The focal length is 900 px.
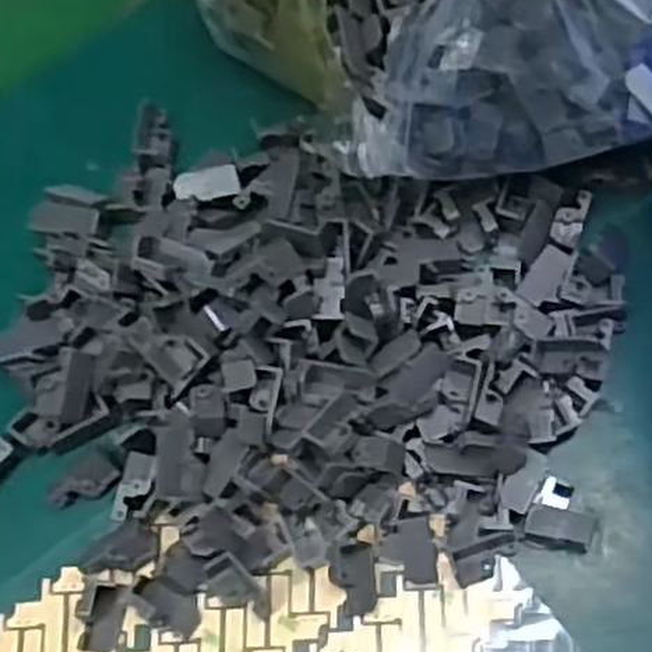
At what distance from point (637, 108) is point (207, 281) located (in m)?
0.15

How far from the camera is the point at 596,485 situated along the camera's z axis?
27.4cm

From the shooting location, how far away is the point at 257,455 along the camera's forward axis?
0.929 ft

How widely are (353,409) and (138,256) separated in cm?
8.2

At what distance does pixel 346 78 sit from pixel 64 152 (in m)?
0.11

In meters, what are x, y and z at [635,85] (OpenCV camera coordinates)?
(0.099, -0.075, 0.291)

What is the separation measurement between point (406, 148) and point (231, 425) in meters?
0.10

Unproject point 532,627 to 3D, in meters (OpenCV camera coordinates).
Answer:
(0.063, 0.092, 0.259)

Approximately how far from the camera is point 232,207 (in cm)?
32.5

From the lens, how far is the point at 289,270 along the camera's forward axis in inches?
11.67

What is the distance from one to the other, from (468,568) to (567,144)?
0.14 meters

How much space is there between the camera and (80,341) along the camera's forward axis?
0.31m

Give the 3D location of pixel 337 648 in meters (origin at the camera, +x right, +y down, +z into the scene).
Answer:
(0.003, 0.098, 0.266)

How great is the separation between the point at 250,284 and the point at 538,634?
0.14 metres

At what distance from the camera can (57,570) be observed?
0.943ft

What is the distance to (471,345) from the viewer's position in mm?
290

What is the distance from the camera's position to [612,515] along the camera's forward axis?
0.27 meters

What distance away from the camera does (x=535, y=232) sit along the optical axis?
0.30 m
